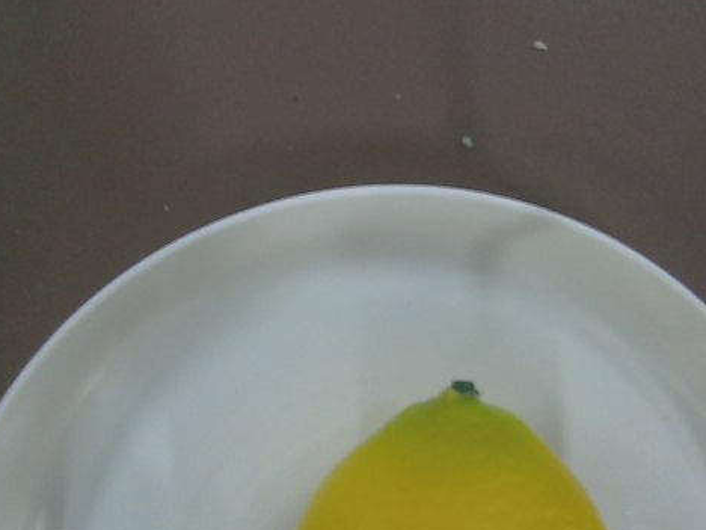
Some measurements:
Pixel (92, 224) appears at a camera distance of 6.3 inches.
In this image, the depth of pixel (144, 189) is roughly 6.3 inches.
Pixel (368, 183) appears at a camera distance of 6.2 inches.
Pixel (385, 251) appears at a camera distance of 5.9 inches.
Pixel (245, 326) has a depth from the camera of 5.9 inches.
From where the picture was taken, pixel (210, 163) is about 6.2 inches away.
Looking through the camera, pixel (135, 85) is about 6.2 inches away.
